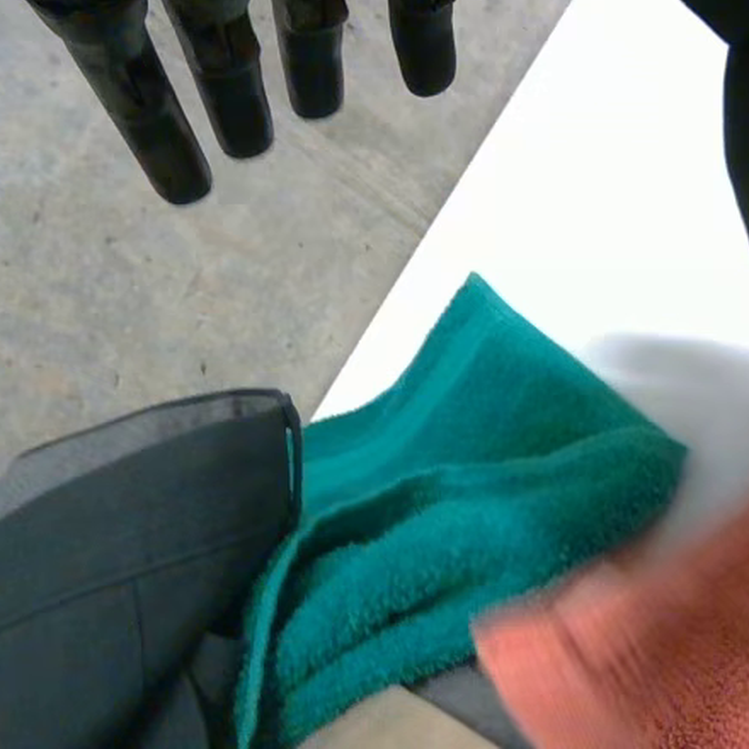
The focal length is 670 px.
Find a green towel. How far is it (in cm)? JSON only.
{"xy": [458, 513], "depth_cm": 19.8}
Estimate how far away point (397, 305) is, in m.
0.555
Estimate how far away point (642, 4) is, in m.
0.462
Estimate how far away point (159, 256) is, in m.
0.527
